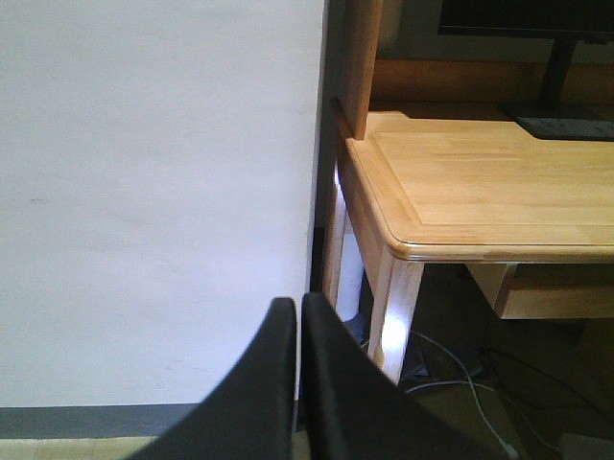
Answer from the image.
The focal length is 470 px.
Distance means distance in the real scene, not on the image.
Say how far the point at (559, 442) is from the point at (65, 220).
The distance is about 117.8 cm.

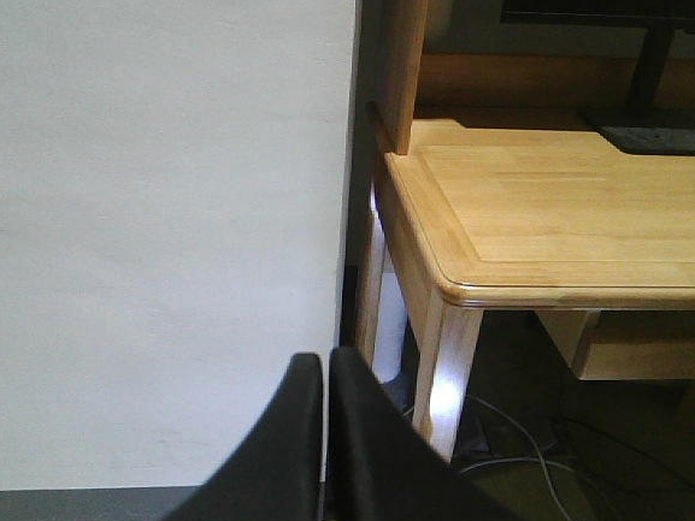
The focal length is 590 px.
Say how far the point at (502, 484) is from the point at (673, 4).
The distance is about 91.4 cm.

